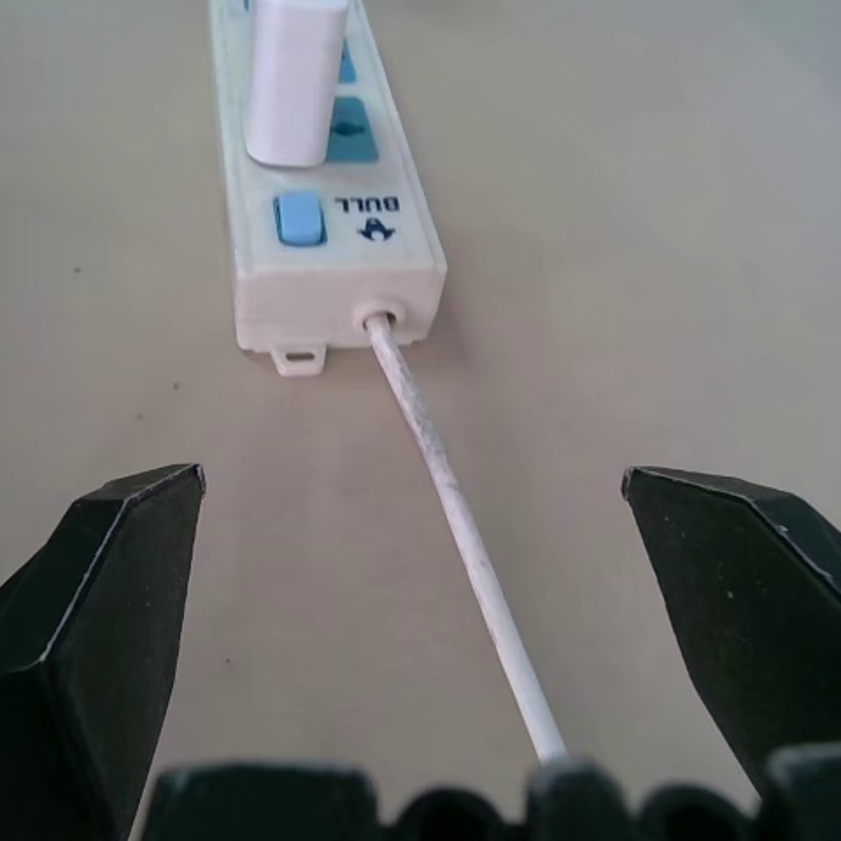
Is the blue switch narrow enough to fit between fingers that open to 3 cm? Yep
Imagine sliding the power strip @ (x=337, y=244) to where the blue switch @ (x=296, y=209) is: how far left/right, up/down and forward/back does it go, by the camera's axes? Left: 1.1 cm, up: 0.9 cm, forward: 0.1 cm
